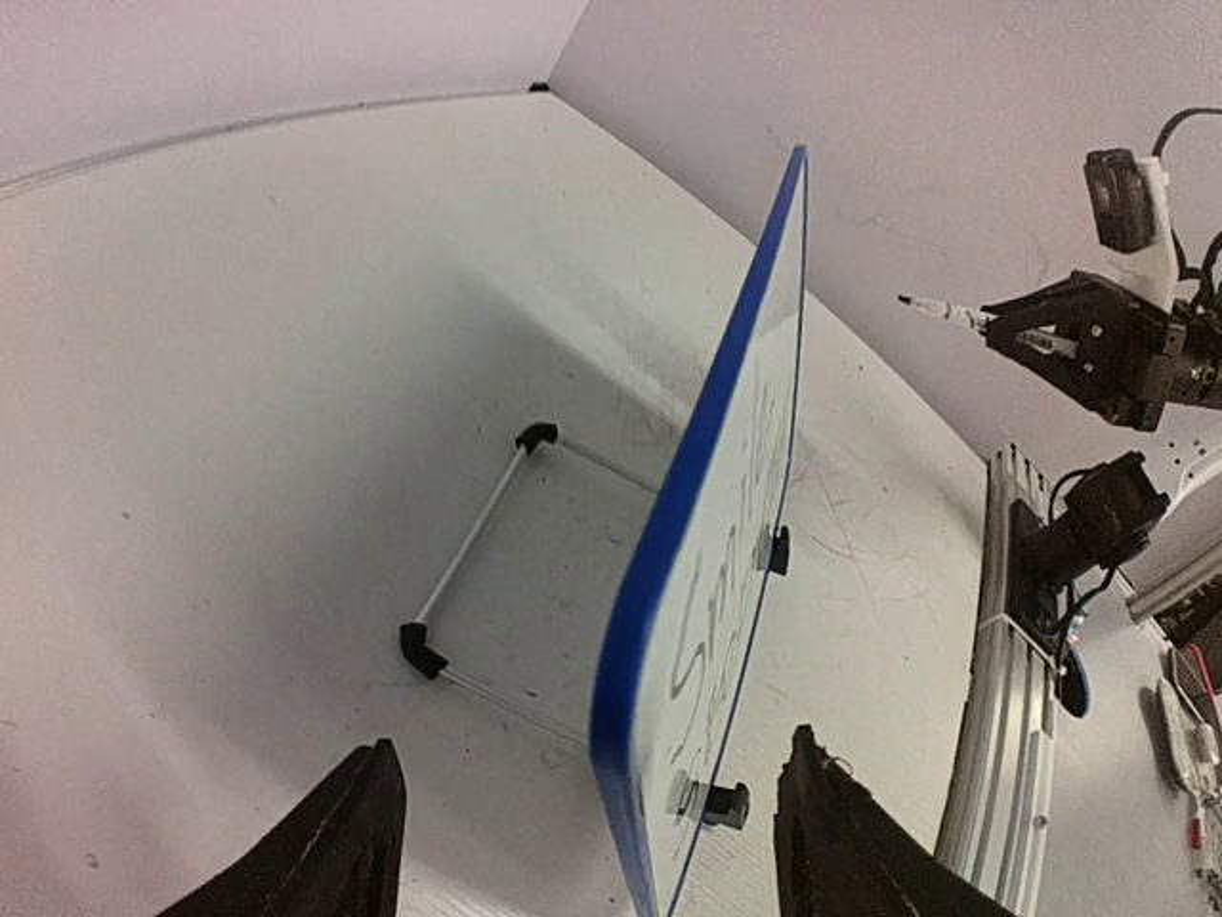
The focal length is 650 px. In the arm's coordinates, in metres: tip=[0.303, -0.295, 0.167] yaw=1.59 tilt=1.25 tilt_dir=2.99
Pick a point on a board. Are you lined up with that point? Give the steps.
Board: pixel (673, 600)
Going straight down, the gripper lands at: (596, 775)
Error right in the image ≈ 0.001 m
Error up in the image ≈ 0.021 m
Image right, in the arm's axes = (cos(yaw), sin(yaw)) = (cos(1.59), sin(1.59)) = (-0.019, 1.000)
Image up, in the arm's axes = (-sin(yaw), cos(yaw)) = (-1.000, -0.019)
Move = error right · image right + error up · image up = 0.001 · (-0.019, 1.000) + 0.021 · (-1.000, -0.019) = (-0.021, 0.001) m
New position = tip + move = (0.303, -0.295) + (-0.021, 0.001) = (0.282, -0.294) m
Distance to move = √((-0.021)² + 0.001²) = 0.021 m
Lined up (within 0.02 m)? 0.021 ≥ 0.02, so no
